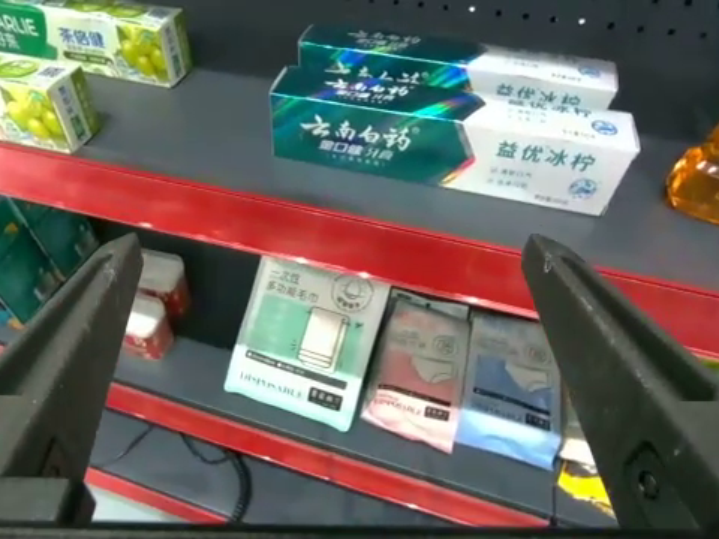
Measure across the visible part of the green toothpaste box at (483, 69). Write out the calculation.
True span ≈ 21.4 cm
Edges: (299, 43), (617, 88)
Span in pixels = √((617 - 299)² + (88 - 43)²) = 321 px
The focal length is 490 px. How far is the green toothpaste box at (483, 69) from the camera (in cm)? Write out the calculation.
Distance = focal length · true span / span in pixels = 490 · 21.4 / 321 = 32.7 cm
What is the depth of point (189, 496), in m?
0.96
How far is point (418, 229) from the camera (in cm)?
29.8
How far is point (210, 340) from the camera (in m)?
0.75
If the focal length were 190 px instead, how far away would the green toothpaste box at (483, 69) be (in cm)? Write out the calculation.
Distance = focal length · true span / span in pixels = 190 · 21.4 / 321 = 12.7 cm
